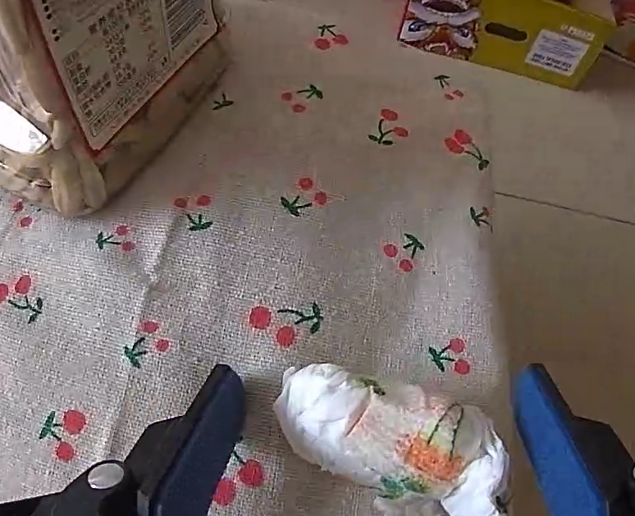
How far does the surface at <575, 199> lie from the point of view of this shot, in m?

approximately 0.555 meters

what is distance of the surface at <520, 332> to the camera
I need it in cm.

approximately 47.8 centimeters

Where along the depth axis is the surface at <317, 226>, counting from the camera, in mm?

approximately 147 millimeters

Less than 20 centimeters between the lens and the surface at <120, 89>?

yes

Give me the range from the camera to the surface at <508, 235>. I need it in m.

approximately 0.526 meters

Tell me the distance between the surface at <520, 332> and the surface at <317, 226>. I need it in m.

approximately 0.397 meters

